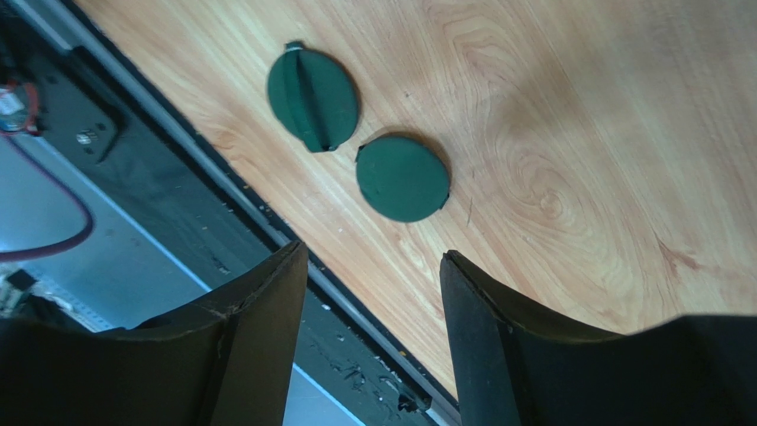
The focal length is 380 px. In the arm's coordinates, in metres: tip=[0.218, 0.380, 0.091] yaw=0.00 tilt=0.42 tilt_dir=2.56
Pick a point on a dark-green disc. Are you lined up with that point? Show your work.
Dark-green disc: pixel (403, 176)
Spot straight below the gripper: (416, 172)
Error right in the image ~ -0.007 m
Error up in the image ~ -0.004 m
Image right, in the arm's axes = (cos(yaw), sin(yaw)) = (cos(0.00), sin(0.00)) = (1.000, 0.000)
Image up, in the arm's axes = (-sin(yaw), cos(yaw)) = (0.000, 1.000)
Move = error right * image right + error up * image up = -0.007 * (1.000, 0.000) + (-0.004) * (0.000, 1.000) = (-0.007, -0.004) m
Target = tip + move = (0.218, 0.380) + (-0.007, -0.004) = (0.211, 0.376) m
Distance to move = sqrt((-0.007)**2 + (-0.004)**2) = 0.008 m
Lined up (within 0.02 m)? 0.008 < 0.02, so yes
